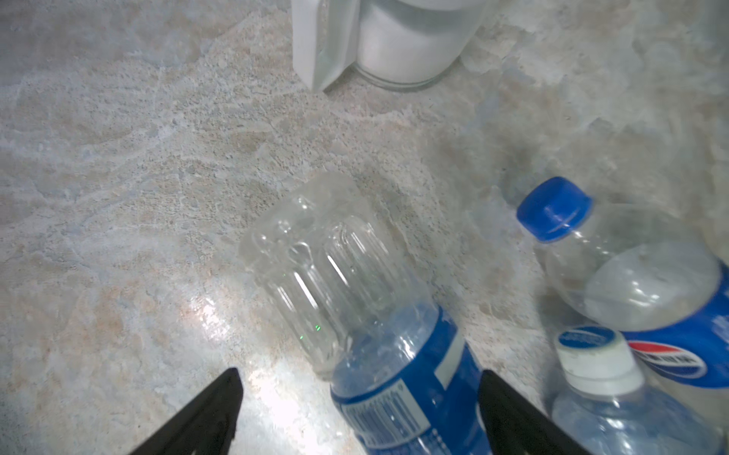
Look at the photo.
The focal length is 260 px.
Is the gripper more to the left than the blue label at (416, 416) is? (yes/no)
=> Yes.
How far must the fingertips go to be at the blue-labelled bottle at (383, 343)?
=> 1.6 cm.
